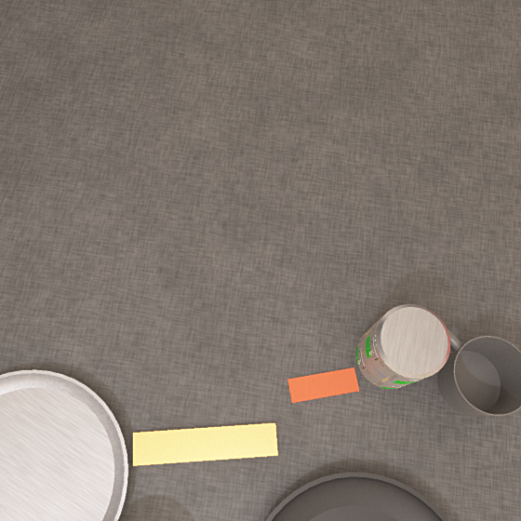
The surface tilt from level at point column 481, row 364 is 0 degrees.
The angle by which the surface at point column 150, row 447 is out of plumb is 90 degrees.
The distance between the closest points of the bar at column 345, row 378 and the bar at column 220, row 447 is 3 cm.
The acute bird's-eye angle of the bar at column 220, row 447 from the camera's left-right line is 4 degrees.
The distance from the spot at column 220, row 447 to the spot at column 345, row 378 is 16 cm.
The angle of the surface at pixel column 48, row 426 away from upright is 90 degrees.
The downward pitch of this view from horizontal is 71 degrees.
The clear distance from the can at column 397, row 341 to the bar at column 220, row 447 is 11 cm.
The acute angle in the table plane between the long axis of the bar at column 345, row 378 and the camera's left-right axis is 10 degrees.
